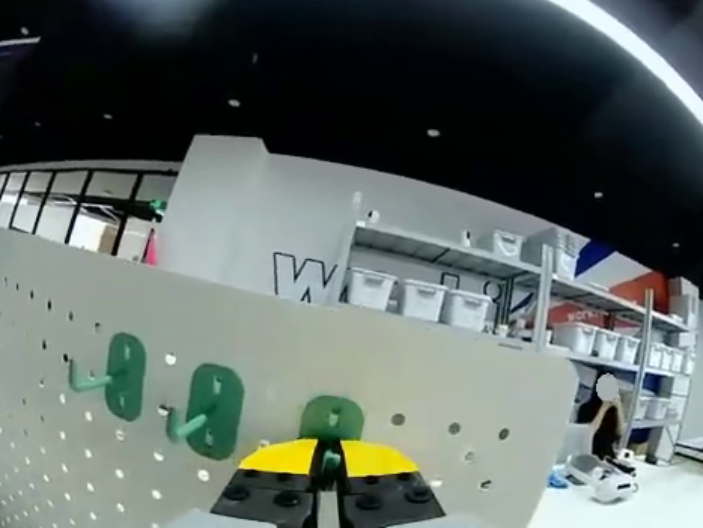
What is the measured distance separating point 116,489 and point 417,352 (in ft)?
0.584

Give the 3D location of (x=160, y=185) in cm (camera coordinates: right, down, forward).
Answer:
(-229.9, -100.8, 331.1)

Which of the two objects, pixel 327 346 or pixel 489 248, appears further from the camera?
pixel 489 248

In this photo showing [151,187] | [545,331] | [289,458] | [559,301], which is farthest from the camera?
[151,187]

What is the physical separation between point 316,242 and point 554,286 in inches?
79.95

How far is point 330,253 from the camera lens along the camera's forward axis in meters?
2.594

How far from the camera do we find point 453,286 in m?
2.620

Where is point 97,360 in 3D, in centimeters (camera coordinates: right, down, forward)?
(-13.0, 4.8, 12.0)

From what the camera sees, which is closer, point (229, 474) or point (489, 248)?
point (229, 474)

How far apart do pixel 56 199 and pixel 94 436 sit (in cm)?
563.8

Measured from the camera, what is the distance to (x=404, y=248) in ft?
7.735

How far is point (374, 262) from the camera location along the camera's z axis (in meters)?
2.519

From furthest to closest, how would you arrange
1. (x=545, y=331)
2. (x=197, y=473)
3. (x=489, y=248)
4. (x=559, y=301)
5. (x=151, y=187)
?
1. (x=151, y=187)
2. (x=559, y=301)
3. (x=489, y=248)
4. (x=545, y=331)
5. (x=197, y=473)

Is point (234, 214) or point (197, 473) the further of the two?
point (234, 214)

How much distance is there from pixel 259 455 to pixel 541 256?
261.7 centimetres

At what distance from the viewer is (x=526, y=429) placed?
11.6 cm

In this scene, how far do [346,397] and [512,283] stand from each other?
9.467 feet

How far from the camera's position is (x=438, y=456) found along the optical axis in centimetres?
11.4

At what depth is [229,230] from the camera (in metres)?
2.533

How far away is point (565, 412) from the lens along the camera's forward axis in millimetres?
117

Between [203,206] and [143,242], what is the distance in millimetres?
1295

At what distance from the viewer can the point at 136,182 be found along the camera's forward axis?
3.327 m

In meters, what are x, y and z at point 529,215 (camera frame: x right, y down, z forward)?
(1.783, -0.505, 2.820)
